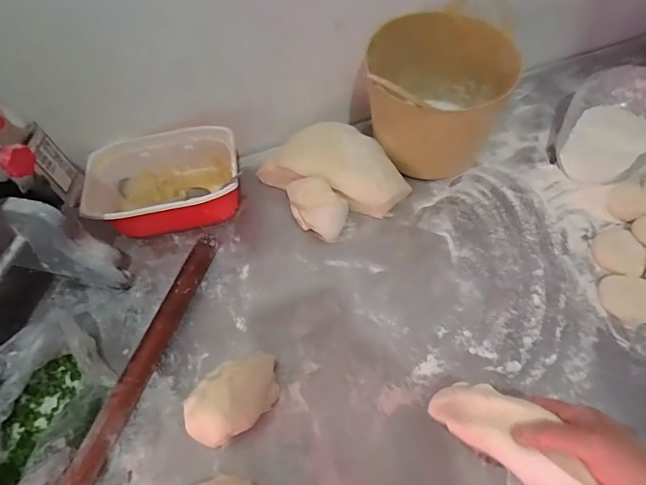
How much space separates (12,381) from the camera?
0.495 meters

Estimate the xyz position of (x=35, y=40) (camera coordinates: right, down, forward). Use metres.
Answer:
(-0.380, -0.267, 0.594)

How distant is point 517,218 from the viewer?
60.4cm

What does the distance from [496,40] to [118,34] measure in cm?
54.2

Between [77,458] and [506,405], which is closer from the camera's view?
[506,405]

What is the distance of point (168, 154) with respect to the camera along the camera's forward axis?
657mm

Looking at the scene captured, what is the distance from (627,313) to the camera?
1.682 feet

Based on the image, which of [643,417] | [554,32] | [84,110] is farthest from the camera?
[554,32]

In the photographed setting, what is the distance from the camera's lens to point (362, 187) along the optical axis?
0.592m

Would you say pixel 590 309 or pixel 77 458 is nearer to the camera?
pixel 77 458

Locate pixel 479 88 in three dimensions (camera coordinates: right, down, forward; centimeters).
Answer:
(23.6, -23.1, 64.6)

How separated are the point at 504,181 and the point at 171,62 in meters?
0.548

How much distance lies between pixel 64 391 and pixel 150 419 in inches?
4.58

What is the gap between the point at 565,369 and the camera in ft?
1.611

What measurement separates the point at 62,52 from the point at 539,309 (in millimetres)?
722

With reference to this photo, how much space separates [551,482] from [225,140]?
54.8 centimetres

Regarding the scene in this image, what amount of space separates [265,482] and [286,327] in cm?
16.9

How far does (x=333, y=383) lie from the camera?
1.657 ft

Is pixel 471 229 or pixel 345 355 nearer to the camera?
pixel 345 355

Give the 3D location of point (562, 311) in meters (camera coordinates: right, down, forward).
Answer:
(0.294, 0.085, 0.524)

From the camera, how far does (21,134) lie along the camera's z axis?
16.04 inches

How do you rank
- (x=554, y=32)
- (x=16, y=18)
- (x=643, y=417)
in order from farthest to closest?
(x=554, y=32), (x=16, y=18), (x=643, y=417)

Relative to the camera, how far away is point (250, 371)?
1.620 ft
